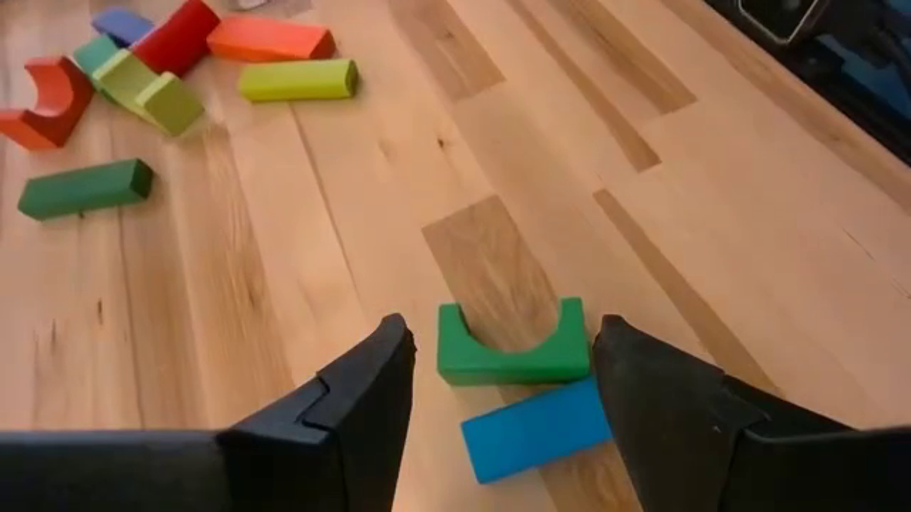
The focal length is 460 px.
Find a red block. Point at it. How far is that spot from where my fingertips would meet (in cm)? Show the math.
Where the fingertips would meet: at (502, 341), depth ≈ 11.0 cm
Red block: at (39, 127), depth ≈ 30.6 cm
Ahead = object depth − fingertip depth = 30.6 − 11.0 = 19.6 cm
Right of the fingertips ≈ -29.2 cm
Down from the fingertips ≈ -10.8 cm
Total distance = √(ahead² + right² + down²) = √(19.6² + (-29.2)² + (-10.8)²) = 36.8 cm
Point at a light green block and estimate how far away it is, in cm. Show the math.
Location: (305, 78)
Edges: (238, 84), (357, 77)
Size in pixels = √((357 − 238)² + (84 − 77)²) = 119 px
True size ≈ 8.1 cm
Depth = focal length × true size / size in pixels = 460 × 8.1 / 119 = 31.3 cm
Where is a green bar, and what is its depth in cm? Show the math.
Location: (106, 185)
Edges: (19, 201), (152, 177)
Size in pixels = √((152 − 19)² + (201 − 177)²) = 135 px
True size ≈ 8.0 cm
Depth = focal length × true size / size in pixels = 460 × 8.0 / 135 = 27.3 cm
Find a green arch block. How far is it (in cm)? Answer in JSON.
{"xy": [473, 364], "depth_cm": 18.3}
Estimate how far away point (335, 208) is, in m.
0.26
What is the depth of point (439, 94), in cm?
29.3
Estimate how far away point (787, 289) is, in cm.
20.8
